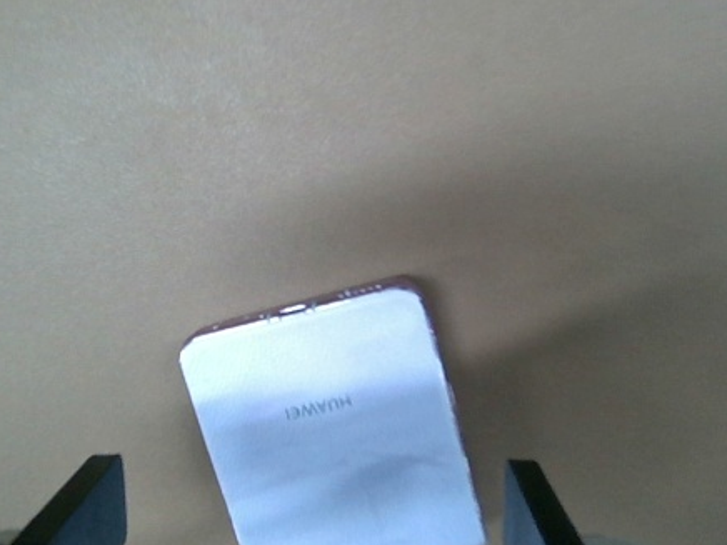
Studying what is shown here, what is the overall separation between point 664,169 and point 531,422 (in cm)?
8.9

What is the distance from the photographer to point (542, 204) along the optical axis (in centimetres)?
19.5

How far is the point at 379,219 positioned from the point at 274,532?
99mm

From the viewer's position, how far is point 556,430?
20.8 cm

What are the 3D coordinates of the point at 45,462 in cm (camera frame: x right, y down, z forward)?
(-10.3, 6.2, 21.2)

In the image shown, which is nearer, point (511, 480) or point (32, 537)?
point (32, 537)

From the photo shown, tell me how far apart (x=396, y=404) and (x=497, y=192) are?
0.070 m

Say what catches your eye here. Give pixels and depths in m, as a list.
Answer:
- pale lilac-white phone (332, 437): 0.190 m

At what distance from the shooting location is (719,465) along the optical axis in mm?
209

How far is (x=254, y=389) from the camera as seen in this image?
0.187 m

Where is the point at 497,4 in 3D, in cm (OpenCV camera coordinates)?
(3.9, -7.9, 18.5)

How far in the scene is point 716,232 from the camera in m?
0.196

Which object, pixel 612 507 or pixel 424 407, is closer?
pixel 424 407

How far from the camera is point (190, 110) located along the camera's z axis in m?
0.191

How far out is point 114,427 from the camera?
0.687 ft

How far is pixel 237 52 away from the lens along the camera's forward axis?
188 millimetres

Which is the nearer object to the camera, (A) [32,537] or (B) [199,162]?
(A) [32,537]

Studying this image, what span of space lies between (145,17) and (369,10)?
0.217 ft
